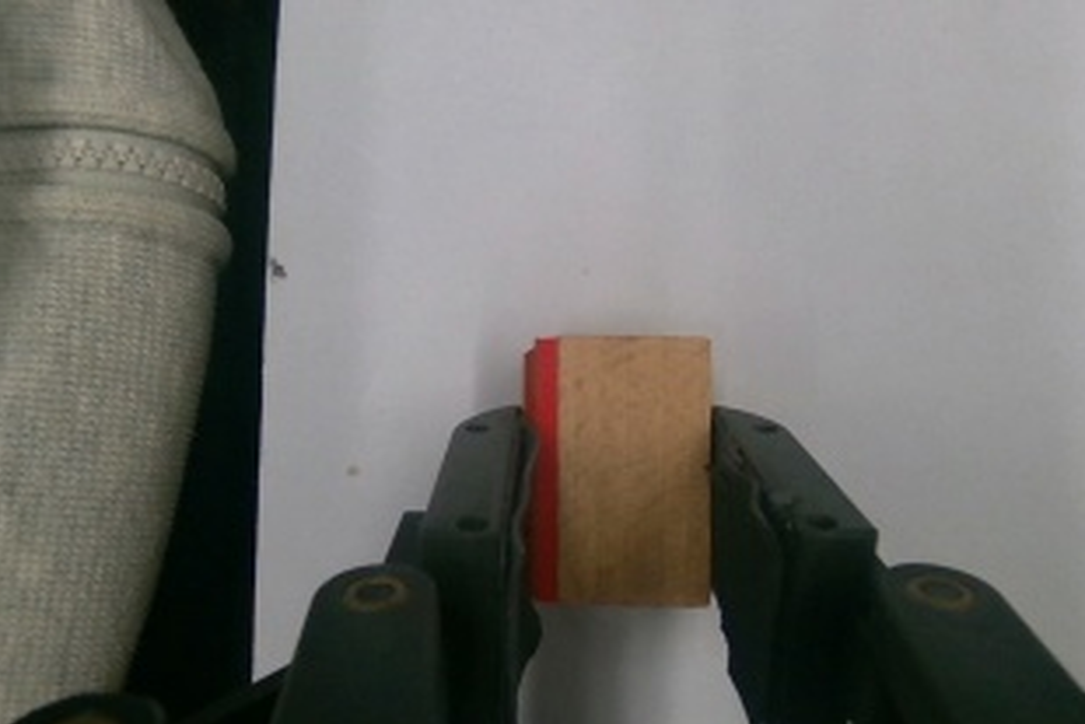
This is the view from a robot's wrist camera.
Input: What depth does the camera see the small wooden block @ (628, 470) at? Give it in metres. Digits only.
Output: 0.08
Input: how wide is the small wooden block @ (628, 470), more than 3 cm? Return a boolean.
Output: False
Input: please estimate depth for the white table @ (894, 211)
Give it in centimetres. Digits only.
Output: 12
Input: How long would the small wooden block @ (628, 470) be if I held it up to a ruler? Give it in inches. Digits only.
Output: 1
